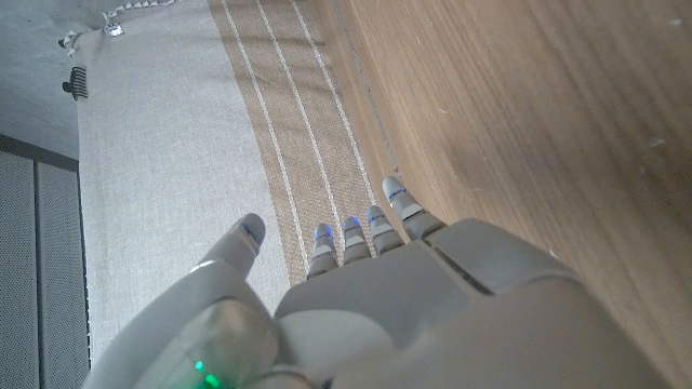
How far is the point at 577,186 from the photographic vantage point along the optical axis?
0.386ft

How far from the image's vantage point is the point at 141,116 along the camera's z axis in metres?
0.73

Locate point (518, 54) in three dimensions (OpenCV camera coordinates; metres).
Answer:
(0.095, -0.072, 0.129)

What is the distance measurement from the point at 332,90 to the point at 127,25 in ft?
2.40

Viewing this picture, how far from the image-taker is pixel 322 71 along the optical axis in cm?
73.1

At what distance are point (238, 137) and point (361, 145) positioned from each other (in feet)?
1.18

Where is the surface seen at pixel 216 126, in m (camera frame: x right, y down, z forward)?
(-0.362, -0.197, 0.707)

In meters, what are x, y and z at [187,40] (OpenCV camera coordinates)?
(-0.494, -0.474, 0.782)

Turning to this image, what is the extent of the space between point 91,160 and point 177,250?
1.282 feet

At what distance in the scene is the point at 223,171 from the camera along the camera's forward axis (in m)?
0.67

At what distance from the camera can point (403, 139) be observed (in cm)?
31.7

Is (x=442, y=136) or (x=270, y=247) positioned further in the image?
(x=270, y=247)

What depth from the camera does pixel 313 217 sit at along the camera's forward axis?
0.62 meters

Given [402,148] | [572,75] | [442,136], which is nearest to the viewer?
[572,75]

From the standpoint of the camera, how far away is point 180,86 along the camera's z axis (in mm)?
746

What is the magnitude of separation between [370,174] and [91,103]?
891mm

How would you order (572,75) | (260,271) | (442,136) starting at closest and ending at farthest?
(572,75), (442,136), (260,271)

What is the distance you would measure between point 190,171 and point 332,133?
411 millimetres

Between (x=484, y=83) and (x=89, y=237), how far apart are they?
37.48 inches

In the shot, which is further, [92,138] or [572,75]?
[92,138]

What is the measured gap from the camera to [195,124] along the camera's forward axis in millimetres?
714

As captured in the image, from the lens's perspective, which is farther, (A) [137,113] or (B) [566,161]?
(A) [137,113]

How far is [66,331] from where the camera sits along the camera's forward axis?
3.461 feet
